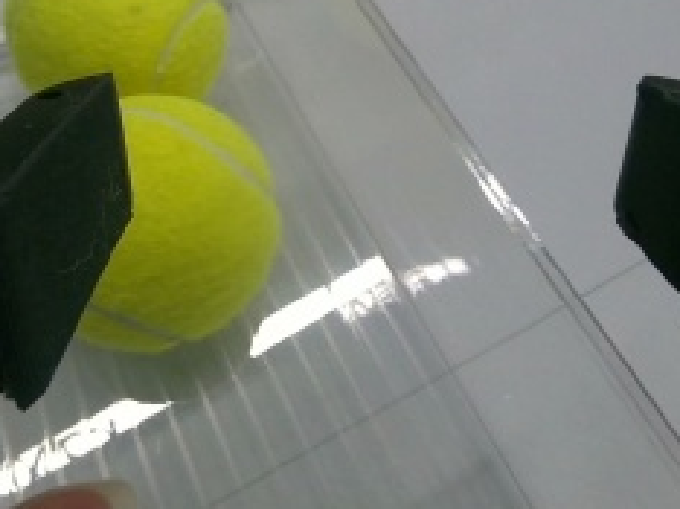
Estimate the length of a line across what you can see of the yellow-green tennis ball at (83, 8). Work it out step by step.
Actual size ≈ 6.2 cm
Opposite edges: (4, 8), (222, 8)
Size in pixels = 222 - 4 = 218 px
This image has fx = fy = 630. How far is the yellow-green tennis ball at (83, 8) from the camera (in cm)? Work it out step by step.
Distance = focal length · actual size / size in pixels = 630 · 6.2 / 218 = 17.9 cm
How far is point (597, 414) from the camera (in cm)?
19.7
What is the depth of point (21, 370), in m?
0.07
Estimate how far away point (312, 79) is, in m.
0.25
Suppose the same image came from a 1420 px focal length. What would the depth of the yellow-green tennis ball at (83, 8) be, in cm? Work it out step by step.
Distance = focal length · actual size / size in pixels = 1420 · 6.2 / 218 = 40.4 cm
